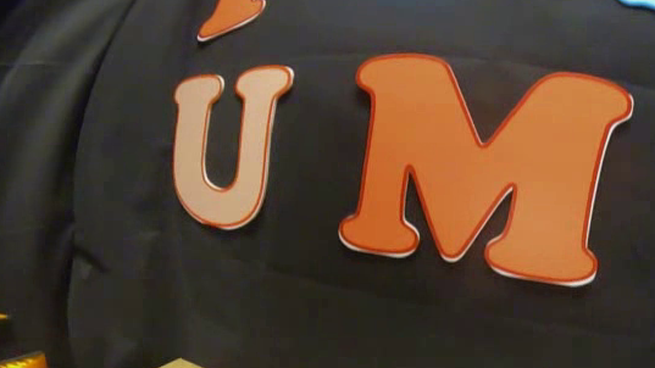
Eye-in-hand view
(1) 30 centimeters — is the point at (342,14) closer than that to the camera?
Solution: No
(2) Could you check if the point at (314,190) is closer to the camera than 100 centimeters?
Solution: Yes
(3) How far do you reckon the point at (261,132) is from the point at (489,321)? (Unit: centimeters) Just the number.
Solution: 47.3
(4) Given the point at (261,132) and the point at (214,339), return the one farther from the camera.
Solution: point at (214,339)
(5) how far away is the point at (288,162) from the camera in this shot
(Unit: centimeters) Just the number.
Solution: 60.0
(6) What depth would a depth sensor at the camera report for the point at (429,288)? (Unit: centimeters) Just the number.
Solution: 50.7
